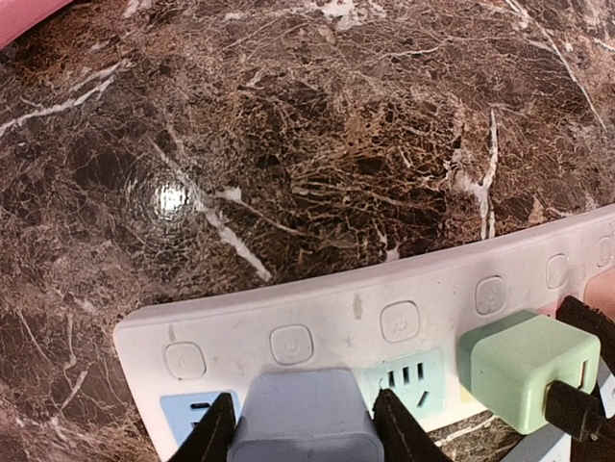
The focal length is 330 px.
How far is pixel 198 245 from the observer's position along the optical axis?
0.147m

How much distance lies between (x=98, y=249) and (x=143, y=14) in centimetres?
12.9

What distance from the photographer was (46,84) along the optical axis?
0.459 feet

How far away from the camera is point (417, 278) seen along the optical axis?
11.9 cm

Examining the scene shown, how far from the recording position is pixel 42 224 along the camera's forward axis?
0.144 meters

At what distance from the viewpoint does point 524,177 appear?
149mm

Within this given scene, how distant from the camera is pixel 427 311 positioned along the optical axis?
11.9cm

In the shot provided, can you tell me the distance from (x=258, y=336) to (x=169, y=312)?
0.123ft

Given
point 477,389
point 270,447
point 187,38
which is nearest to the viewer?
point 270,447

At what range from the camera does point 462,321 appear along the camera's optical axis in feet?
0.394

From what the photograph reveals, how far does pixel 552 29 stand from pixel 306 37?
6.69 inches

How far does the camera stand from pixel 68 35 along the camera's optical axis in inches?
5.46

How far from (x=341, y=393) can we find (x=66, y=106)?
0.191m

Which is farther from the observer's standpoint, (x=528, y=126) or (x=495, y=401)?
(x=528, y=126)

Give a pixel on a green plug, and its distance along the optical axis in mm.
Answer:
(524, 371), 78 mm

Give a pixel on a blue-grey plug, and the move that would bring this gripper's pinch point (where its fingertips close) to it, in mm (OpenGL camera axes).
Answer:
(306,414), offset (-1, 3, 9)

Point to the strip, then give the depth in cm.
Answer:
(346, 313), 11.8 cm

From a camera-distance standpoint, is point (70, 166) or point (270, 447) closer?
point (270, 447)

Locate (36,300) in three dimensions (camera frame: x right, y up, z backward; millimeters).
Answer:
(-153, -40, -146)

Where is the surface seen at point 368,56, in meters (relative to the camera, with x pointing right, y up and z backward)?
(0.034, 0.086, -0.144)
